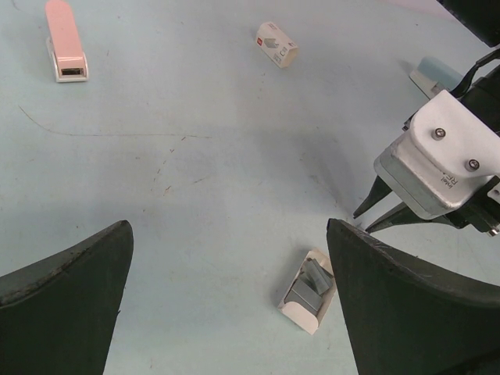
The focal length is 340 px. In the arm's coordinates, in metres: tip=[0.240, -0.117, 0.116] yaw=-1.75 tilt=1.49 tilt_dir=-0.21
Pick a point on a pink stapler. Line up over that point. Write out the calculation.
Pink stapler: pixel (64, 46)
Spot straight below the gripper: (181, 299)
Offset right in the picture ≈ -0.126 m
Offset up in the picture ≈ 0.195 m
Picture right, in the arm's axes = (cos(yaw), sin(yaw)) = (cos(-1.75), sin(-1.75)) = (-0.178, -0.984)
Picture up, in the arm's axes = (-sin(yaw), cos(yaw)) = (0.984, -0.178)
Move = offset right × picture right + offset up × picture up = -0.126 × (-0.178, -0.984) + 0.195 × (0.984, -0.178) = (0.214, 0.089) m
Target = tip + move = (0.240, -0.117) + (0.214, 0.089) = (0.454, -0.028) m
Length of the move = √(0.214² + 0.089²) = 0.232 m
Lined up to begin with (within 0.02 m)? 0.232 ≥ 0.02, so no
